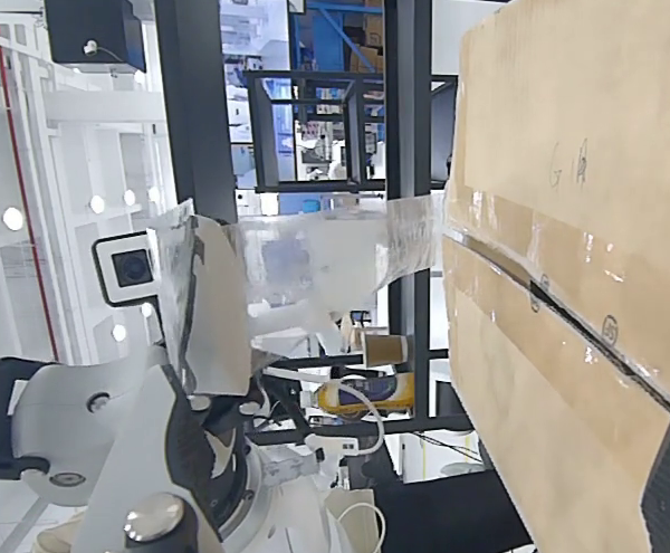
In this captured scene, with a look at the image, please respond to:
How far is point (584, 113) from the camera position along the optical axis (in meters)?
0.16

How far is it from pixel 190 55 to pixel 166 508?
83.8cm

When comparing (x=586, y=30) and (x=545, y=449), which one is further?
(x=545, y=449)

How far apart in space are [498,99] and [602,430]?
175 millimetres

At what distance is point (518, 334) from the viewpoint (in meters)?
0.23

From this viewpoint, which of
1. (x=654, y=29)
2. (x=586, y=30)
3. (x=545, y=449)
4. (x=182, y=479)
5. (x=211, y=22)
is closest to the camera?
(x=182, y=479)

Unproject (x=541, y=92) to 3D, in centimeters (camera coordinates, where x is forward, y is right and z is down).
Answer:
(20.7, 8.0, -7.3)

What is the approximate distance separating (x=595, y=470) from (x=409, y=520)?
2.367 ft

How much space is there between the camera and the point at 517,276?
0.24m

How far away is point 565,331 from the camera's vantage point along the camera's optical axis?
6.98 inches

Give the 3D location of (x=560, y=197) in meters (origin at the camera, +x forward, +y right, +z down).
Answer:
(0.183, 0.078, -0.027)

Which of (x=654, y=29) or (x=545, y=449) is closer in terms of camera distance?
(x=654, y=29)

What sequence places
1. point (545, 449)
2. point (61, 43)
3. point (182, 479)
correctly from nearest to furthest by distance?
point (182, 479)
point (545, 449)
point (61, 43)

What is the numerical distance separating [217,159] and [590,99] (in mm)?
840

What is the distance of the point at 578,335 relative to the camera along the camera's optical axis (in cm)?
16.6

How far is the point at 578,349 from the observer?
16.6cm

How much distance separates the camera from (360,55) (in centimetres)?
342.8

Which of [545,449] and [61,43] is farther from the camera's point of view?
[61,43]

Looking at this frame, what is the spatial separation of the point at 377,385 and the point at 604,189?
739 mm

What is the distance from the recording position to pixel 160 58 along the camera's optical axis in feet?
2.55

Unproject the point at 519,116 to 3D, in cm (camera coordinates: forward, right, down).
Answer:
(23.0, 7.9, -6.9)

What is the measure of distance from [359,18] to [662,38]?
145.44 inches

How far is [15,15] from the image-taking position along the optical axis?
348.8cm
